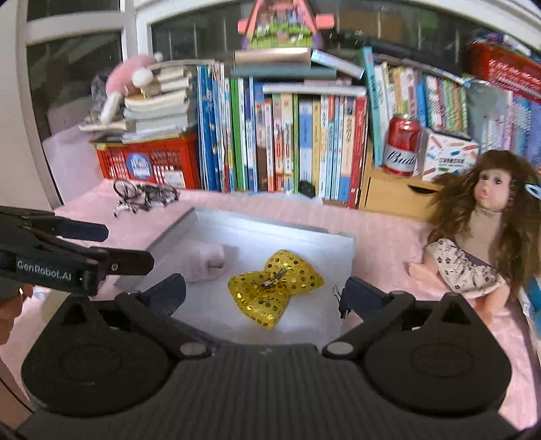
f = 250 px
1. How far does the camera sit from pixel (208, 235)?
43.8 cm or so.
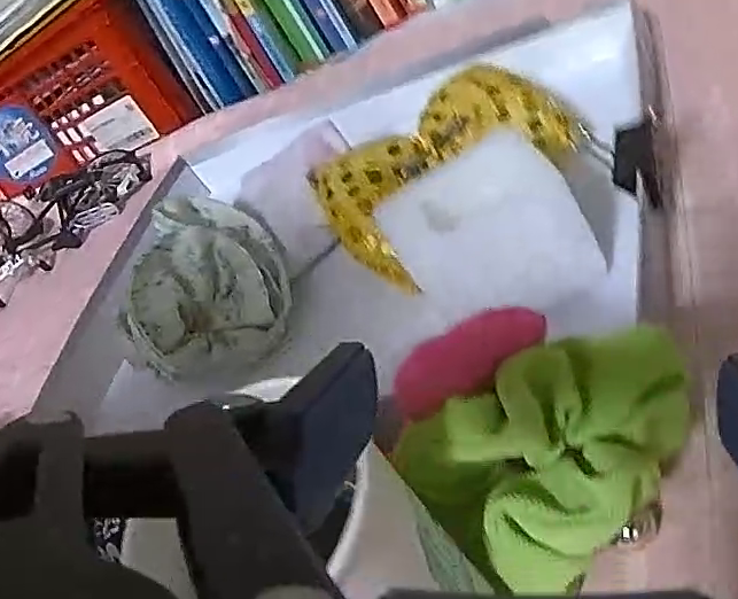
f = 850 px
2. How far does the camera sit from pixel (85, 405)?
42.6 cm or so.
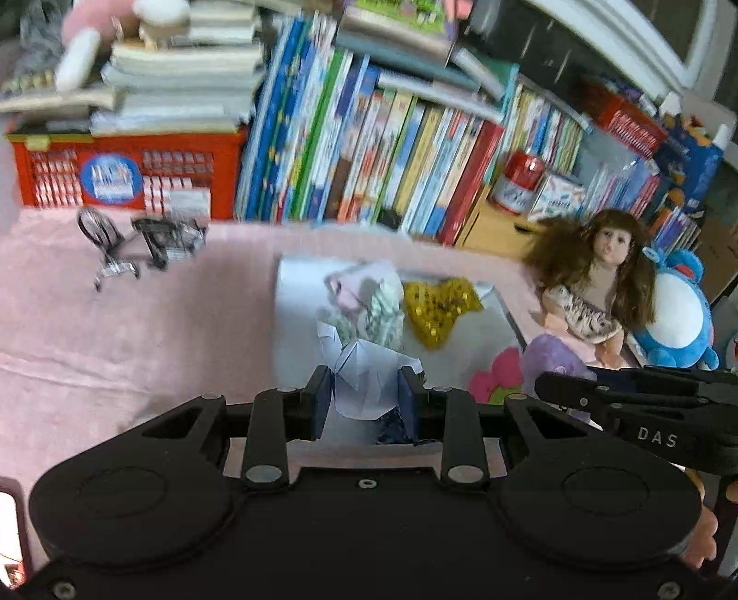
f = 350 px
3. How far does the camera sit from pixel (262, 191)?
46.1 cm or so.
